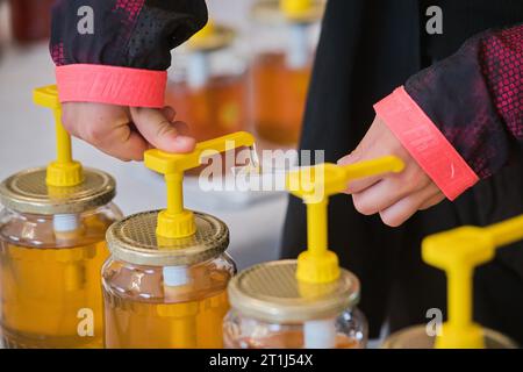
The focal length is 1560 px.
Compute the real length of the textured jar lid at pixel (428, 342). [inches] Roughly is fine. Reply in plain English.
3 in or so.
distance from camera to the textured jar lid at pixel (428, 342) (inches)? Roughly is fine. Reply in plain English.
Roughly 37 in.
